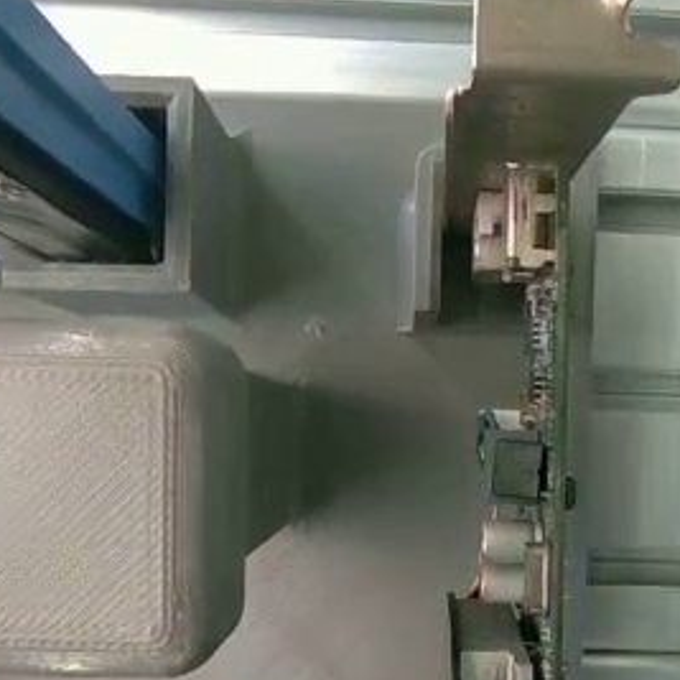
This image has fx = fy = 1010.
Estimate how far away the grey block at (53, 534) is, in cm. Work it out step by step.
Actual size ≈ 2.7 cm
Edges: (53, 324), (53, 673)
Size in the image = 673 − 324 = 349 px
Distance from the camera = focal length × actual size / size in the image = 1010 × 2.7 / 349 = 7.8 cm
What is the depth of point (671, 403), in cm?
22.3
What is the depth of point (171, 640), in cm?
7.7
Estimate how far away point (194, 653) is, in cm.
7.8
